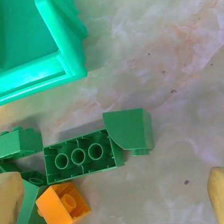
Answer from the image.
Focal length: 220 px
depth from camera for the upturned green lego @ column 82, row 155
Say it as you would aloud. eighteen centimetres
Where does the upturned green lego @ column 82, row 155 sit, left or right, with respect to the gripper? left
